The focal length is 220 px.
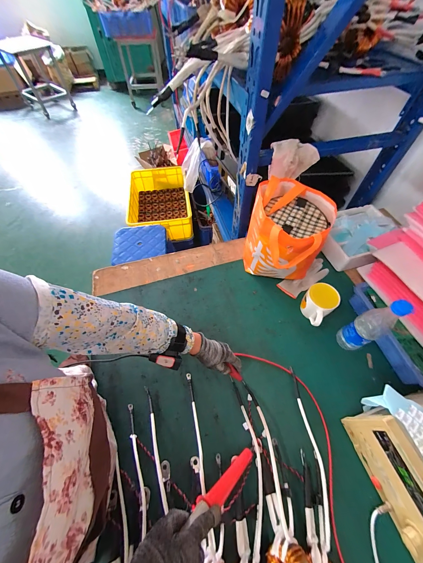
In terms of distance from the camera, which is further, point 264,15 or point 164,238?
point 164,238

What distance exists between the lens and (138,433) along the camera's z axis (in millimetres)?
516

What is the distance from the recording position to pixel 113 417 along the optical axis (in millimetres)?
530

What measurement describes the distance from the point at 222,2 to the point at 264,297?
91.4 cm

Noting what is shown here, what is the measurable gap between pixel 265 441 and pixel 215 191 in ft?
3.832

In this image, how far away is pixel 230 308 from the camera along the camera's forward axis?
0.693 meters

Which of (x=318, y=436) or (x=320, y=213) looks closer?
(x=318, y=436)

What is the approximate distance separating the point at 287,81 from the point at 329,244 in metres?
0.477

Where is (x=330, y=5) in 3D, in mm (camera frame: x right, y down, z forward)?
(268, -623, 490)

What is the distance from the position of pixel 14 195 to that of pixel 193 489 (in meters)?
2.701

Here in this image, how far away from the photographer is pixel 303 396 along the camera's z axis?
0.549 metres

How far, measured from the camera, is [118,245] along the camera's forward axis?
3.834 ft

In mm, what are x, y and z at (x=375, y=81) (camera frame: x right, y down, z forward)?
(486, -593, 643)

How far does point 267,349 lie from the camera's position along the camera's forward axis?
0.642 metres

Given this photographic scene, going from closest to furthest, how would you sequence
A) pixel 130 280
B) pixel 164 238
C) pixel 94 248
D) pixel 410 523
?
pixel 410 523 < pixel 130 280 < pixel 164 238 < pixel 94 248

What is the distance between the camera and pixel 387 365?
599 millimetres

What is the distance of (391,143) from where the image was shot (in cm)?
76.6

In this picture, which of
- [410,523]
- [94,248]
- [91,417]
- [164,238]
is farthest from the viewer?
[94,248]

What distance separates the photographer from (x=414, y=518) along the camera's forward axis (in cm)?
39.2

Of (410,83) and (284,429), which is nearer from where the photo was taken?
(284,429)

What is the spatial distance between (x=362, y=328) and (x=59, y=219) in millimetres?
2287

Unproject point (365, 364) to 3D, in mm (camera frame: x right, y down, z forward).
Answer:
(425, 229, 601)

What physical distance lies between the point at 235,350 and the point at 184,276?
302 mm
